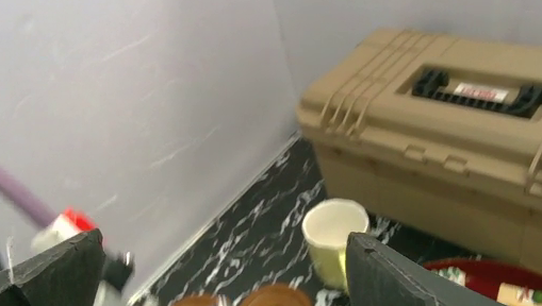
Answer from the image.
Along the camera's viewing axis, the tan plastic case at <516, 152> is 48.5 centimeters out.
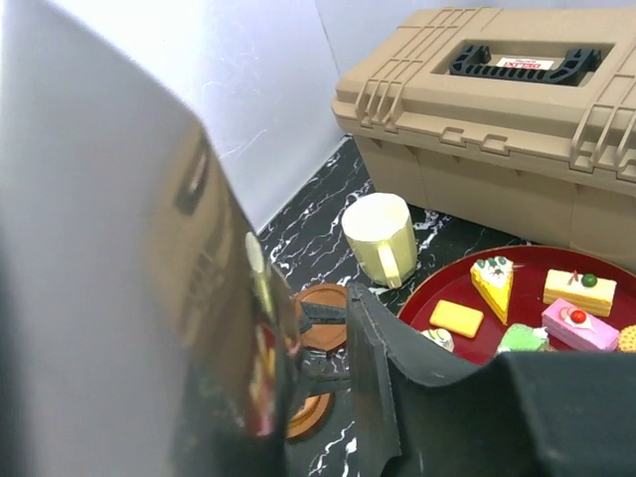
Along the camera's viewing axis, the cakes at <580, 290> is 45.8 centimeters out.
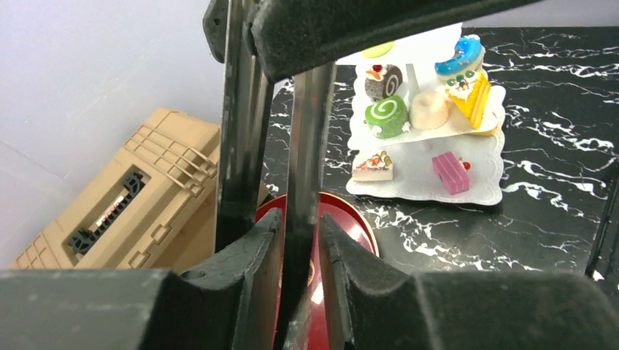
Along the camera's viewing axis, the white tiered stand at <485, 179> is 48.8 centimeters out.
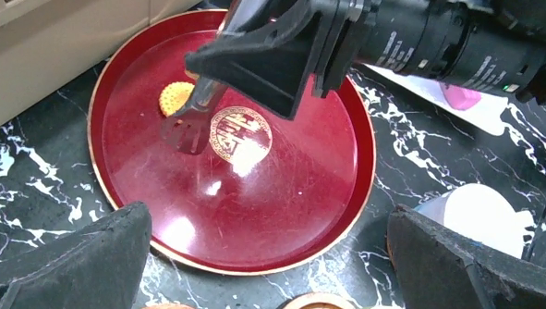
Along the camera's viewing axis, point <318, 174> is 44.5 centimeters out.
